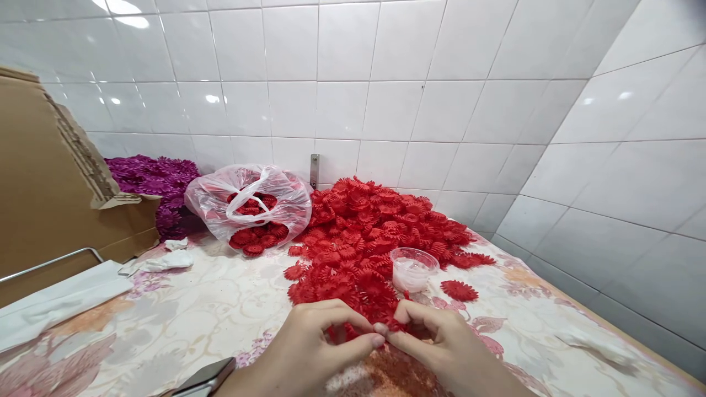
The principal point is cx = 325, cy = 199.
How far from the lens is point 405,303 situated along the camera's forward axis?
18.5 cm

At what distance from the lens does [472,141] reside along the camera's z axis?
0.52 metres

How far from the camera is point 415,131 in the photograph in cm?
52.4

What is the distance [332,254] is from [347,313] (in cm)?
16.5

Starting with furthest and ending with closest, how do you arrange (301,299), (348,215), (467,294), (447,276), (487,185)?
1. (487,185)
2. (348,215)
3. (447,276)
4. (467,294)
5. (301,299)

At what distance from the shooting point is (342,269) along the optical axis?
301mm

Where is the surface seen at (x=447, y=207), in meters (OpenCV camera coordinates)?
(0.440, 0.039, 0.633)

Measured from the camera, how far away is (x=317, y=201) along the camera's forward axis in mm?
486

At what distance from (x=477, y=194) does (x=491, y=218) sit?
151mm

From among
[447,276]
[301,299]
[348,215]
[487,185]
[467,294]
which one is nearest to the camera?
[301,299]

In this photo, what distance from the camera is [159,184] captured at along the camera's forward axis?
0.41m

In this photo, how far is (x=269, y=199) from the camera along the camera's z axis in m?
0.49

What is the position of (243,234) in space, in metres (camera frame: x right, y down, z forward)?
(-0.180, 0.101, 0.385)

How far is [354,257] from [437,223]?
235 mm

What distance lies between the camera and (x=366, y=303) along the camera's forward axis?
25.5 centimetres

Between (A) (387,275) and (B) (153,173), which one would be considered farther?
(B) (153,173)

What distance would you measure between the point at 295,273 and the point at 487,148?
0.70m

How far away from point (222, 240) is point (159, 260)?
0.12 m

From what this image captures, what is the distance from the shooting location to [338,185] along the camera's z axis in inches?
17.33

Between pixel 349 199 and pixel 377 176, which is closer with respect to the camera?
pixel 349 199

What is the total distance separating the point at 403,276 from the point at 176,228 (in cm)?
54.0

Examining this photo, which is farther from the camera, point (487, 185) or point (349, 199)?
point (487, 185)

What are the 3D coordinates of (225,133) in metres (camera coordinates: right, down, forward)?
(-0.347, -0.302, 0.607)
